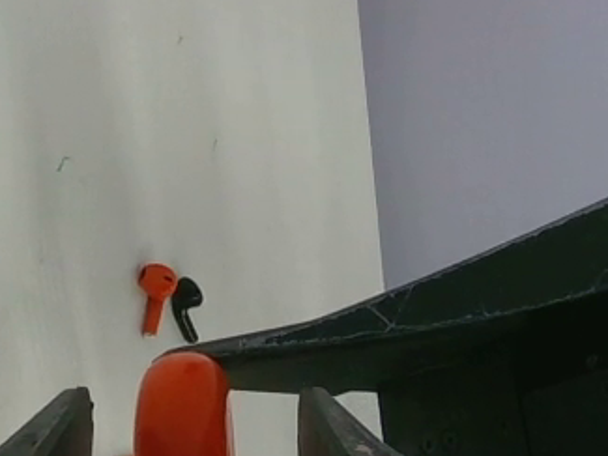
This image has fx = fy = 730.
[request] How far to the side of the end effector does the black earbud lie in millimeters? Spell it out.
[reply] Left: five millimetres
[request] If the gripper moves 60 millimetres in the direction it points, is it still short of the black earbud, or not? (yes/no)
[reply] Yes
